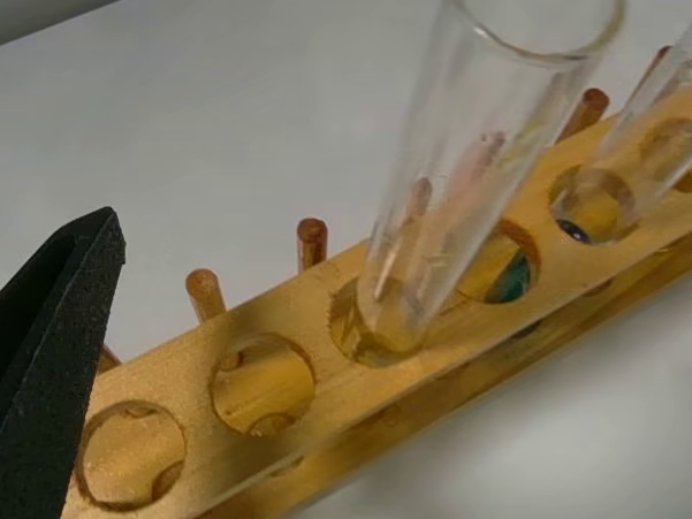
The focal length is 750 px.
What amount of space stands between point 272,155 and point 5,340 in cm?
20.5

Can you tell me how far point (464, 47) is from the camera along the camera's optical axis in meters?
0.075

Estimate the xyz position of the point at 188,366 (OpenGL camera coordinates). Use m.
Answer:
(-0.033, -0.023, -0.159)

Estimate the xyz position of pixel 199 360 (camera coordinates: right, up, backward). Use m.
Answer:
(-0.031, -0.022, -0.159)

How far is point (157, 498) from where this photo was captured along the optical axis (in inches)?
5.87

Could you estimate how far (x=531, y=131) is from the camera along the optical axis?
0.085 meters

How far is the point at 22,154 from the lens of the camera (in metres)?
0.286

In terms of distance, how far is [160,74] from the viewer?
0.304 m

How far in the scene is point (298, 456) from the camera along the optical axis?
156mm

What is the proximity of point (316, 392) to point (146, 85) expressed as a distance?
0.620 feet

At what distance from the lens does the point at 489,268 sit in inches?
6.87

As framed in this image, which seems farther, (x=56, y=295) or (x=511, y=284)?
(x=511, y=284)

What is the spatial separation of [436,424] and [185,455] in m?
0.111

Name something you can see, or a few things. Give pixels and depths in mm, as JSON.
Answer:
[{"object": "yellow tube", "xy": [480, 129], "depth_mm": 85}]

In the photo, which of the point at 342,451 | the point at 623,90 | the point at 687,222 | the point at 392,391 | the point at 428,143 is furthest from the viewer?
the point at 623,90

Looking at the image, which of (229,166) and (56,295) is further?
(229,166)

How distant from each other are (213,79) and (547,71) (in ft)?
0.811

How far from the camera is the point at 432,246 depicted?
11.5 cm
